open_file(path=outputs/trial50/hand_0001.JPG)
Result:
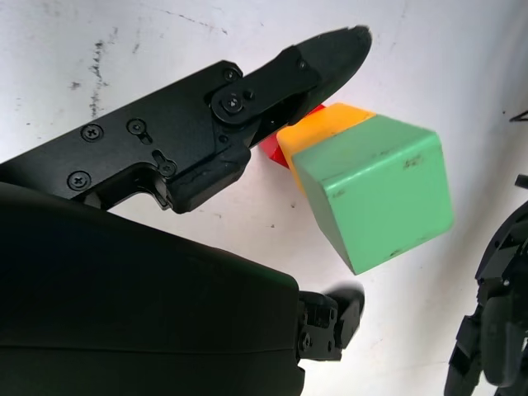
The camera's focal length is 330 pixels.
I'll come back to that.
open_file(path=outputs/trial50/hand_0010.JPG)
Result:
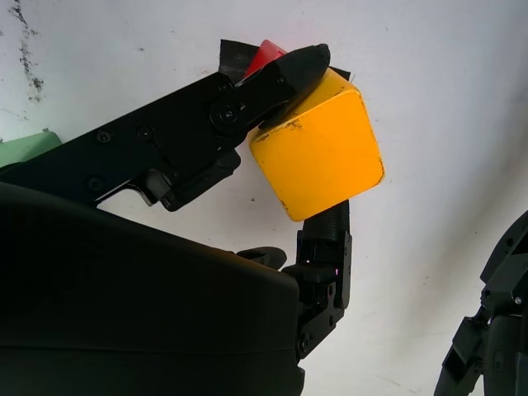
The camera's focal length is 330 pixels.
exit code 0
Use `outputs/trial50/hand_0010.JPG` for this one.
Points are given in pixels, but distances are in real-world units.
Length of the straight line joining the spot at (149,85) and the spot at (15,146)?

About 0.088 m

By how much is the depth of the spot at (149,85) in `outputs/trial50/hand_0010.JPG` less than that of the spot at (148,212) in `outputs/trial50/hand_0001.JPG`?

0.063 m

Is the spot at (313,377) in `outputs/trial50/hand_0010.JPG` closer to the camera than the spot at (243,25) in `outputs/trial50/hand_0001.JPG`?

No

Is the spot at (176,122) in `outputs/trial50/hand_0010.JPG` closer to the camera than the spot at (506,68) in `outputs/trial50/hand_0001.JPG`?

Yes

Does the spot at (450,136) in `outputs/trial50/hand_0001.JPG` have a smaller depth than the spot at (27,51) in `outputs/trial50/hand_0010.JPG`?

No

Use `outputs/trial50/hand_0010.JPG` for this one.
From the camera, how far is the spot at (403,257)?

About 0.327 m

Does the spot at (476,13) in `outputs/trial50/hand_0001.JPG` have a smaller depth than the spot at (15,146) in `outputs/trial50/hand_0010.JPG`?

No

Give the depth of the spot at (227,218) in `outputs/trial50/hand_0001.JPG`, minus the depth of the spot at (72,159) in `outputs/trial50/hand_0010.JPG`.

0.213 m

